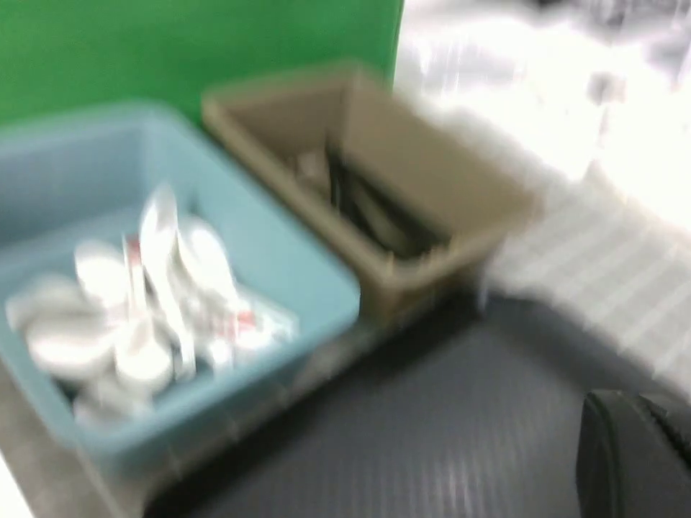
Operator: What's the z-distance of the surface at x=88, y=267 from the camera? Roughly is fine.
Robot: roughly 22 in
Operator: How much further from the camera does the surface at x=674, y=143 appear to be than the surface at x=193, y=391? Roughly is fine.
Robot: roughly 21 in
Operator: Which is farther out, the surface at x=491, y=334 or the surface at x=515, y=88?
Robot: the surface at x=515, y=88
